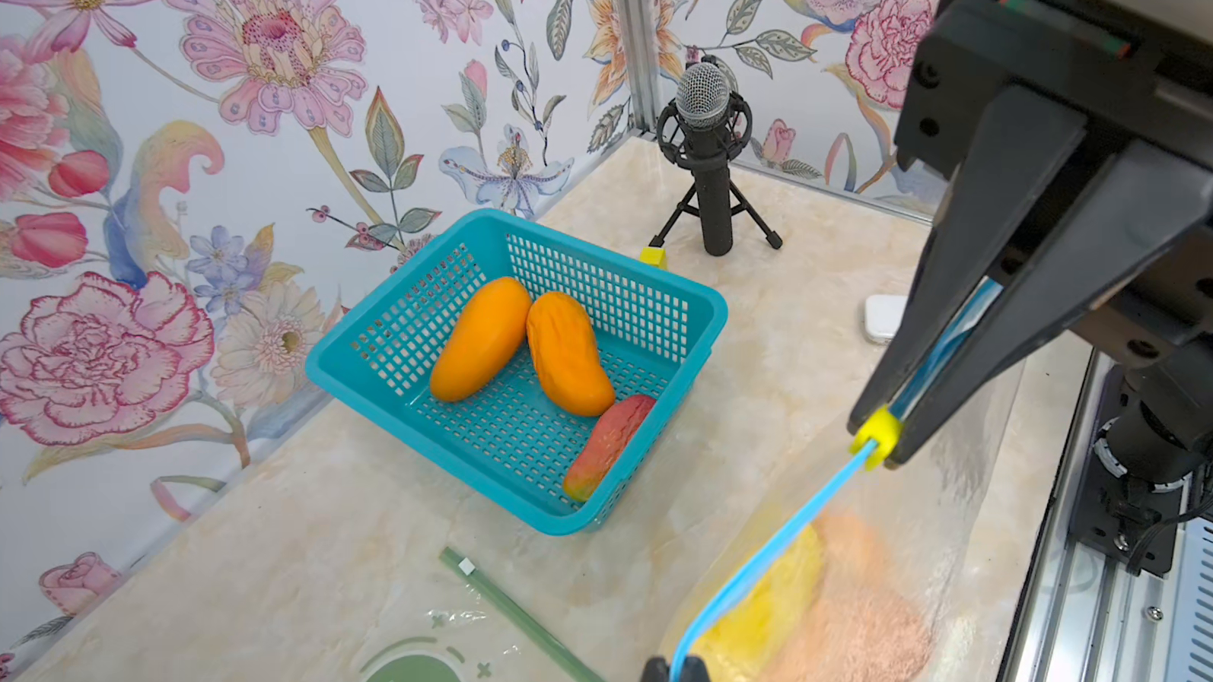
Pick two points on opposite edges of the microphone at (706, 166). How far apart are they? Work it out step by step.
True size ≈ 22.1 cm
Edge pixels: (694, 65), (718, 255)
Size in the image = √((718 - 694)² + (255 - 65)²) = 192 px
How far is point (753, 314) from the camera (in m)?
0.614
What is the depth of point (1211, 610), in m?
0.399
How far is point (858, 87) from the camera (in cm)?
69.2
